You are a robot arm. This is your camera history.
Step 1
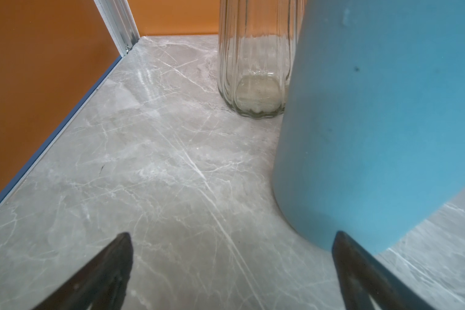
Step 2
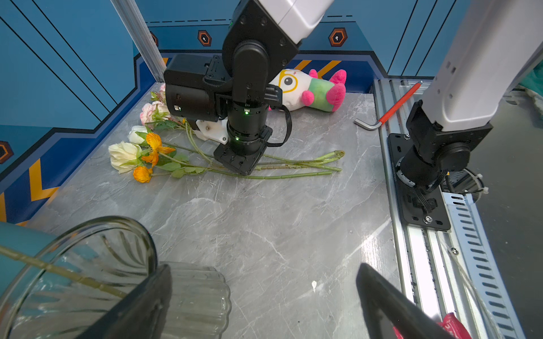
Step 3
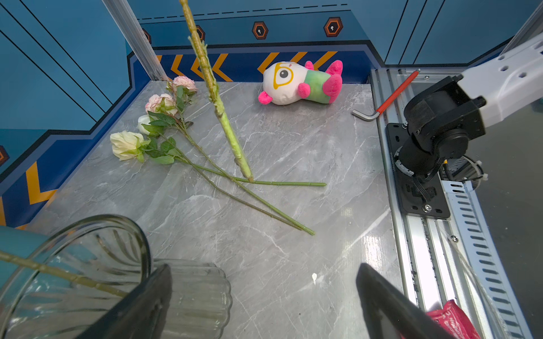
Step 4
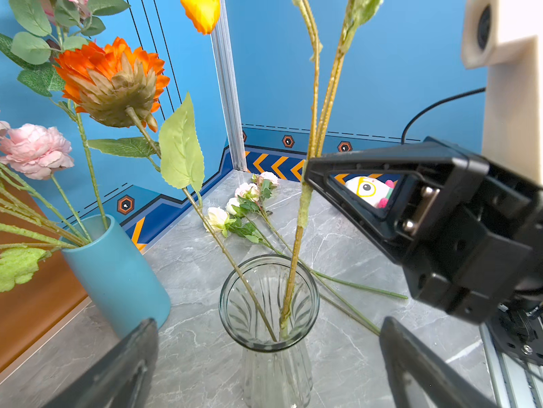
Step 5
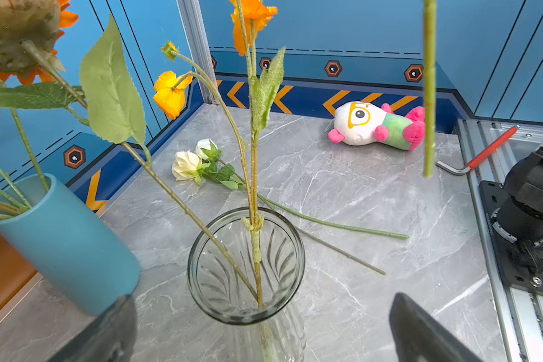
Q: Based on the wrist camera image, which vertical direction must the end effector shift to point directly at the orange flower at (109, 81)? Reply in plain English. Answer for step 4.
Per the wrist feed, pointing the jaws at the orange flower at (109, 81) needs a move up.

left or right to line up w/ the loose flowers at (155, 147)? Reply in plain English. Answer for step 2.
The lateral correction needed for the loose flowers at (155, 147) is to the left.

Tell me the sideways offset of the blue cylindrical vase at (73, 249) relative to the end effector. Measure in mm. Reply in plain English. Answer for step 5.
Laterally, the blue cylindrical vase at (73, 249) lies away from the gripper tips by 237 mm to the left.

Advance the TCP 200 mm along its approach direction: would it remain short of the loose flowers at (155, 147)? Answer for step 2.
yes

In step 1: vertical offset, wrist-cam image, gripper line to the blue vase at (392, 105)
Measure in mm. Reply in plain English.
In the wrist view, the vertical jog that puts the tool tip in line with the blue vase at (392, 105) is 63 mm up.

